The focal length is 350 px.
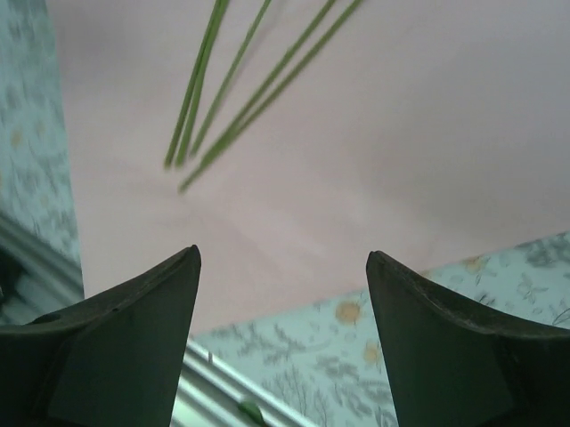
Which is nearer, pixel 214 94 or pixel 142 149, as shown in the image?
pixel 214 94

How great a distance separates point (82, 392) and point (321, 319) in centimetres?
25.2

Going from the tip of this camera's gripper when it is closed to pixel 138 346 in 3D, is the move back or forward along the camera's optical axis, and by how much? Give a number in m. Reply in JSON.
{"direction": "back", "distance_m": 0.061}

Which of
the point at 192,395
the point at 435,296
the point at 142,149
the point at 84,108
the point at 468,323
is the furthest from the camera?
the point at 84,108

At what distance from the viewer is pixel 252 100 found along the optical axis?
0.332 metres

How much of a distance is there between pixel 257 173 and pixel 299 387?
0.194 metres

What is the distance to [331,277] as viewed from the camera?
0.986 feet

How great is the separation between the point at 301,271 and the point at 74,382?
252 mm

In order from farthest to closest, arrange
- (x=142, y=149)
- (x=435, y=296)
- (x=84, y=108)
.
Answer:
1. (x=84, y=108)
2. (x=142, y=149)
3. (x=435, y=296)

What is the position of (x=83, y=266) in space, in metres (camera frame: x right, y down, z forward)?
(-0.224, 0.060, 0.383)

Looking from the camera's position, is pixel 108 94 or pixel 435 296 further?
pixel 108 94

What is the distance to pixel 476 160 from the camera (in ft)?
0.894

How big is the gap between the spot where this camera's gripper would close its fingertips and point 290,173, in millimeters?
177

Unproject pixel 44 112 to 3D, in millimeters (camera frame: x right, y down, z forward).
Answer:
(-289, -119, 415)

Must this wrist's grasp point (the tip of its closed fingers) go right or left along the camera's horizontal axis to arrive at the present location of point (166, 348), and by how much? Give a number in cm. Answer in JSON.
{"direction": "left", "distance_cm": 3.6}

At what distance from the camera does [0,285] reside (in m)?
0.411

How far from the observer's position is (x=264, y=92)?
32.9 centimetres

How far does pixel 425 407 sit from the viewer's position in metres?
0.088

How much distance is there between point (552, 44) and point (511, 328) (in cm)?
29.2

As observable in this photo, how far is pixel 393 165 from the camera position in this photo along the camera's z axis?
29.1 centimetres

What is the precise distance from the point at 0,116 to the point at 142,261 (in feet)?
0.932

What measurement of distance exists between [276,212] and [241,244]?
45 millimetres

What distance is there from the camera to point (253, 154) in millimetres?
329

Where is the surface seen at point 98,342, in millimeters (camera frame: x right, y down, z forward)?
(-38, 26, 70)

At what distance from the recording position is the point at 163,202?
35.6cm

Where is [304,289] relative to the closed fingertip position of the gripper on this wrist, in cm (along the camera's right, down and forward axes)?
(1.7, 4.9, 15.8)

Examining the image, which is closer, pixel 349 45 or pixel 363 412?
pixel 363 412
